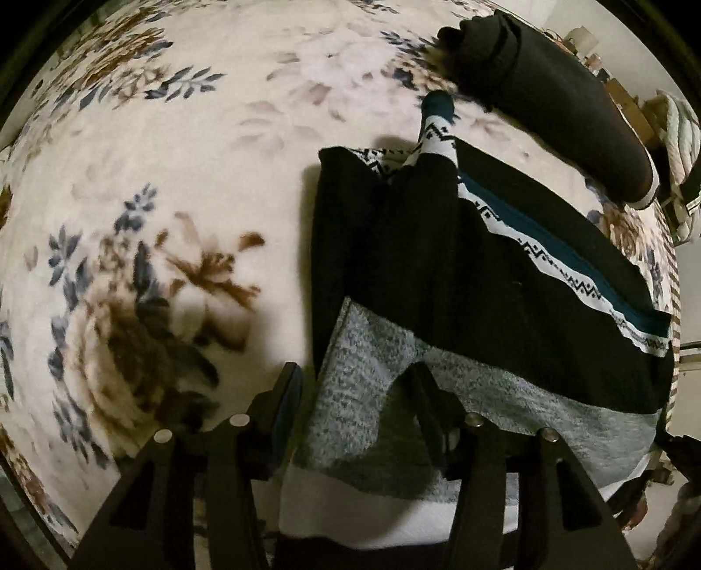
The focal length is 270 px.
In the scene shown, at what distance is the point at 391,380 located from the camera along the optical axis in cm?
10.4

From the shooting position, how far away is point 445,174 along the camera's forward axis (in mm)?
103

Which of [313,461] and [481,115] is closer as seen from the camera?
[313,461]

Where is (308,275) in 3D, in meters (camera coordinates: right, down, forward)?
(-0.021, -0.010, 0.128)

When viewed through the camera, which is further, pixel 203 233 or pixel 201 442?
pixel 203 233

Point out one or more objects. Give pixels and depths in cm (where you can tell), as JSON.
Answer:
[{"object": "sweater", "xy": [495, 281], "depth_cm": 11.0}, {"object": "floral blanket", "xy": [184, 184], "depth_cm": 12.4}, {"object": "dark rolled garment", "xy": [557, 96]}]

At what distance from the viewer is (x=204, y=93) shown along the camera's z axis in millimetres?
138

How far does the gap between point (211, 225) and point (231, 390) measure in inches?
3.31

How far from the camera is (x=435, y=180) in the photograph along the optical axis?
10.2 cm

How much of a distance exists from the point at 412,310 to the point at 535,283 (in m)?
0.073

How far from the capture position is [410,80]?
16.5 cm

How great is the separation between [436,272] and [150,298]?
14.0cm

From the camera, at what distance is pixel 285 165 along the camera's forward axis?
0.446ft

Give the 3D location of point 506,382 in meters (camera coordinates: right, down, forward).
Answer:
(0.072, 0.040, 0.105)

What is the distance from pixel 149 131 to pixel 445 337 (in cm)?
23.4

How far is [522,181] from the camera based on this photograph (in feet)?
0.467

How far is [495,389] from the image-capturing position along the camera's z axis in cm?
10.6

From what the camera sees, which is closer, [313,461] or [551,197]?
[313,461]
